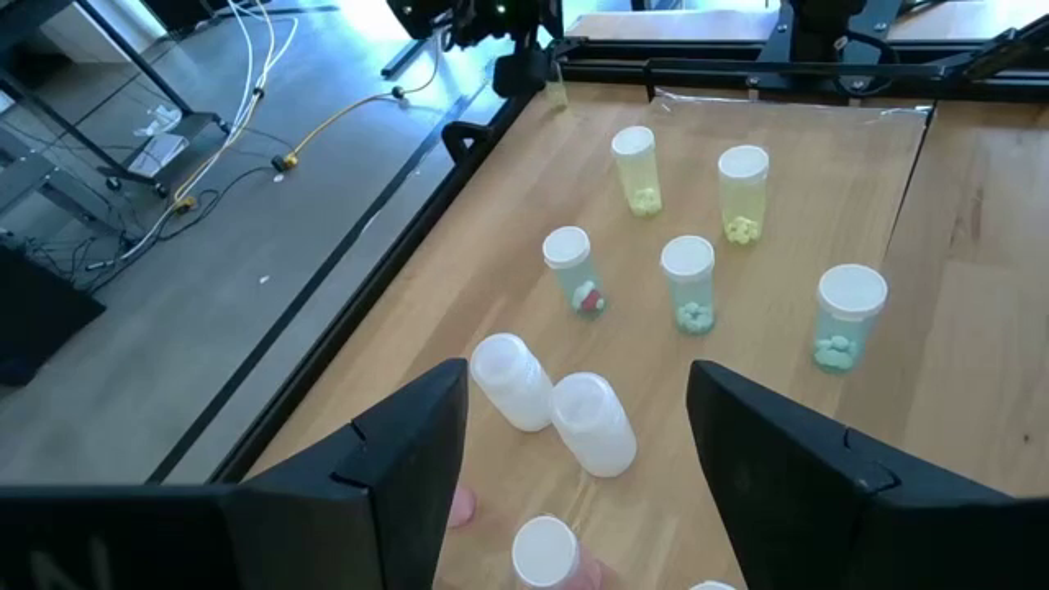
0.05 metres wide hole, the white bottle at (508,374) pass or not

yep

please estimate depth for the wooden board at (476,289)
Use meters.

approx. 0.586 metres

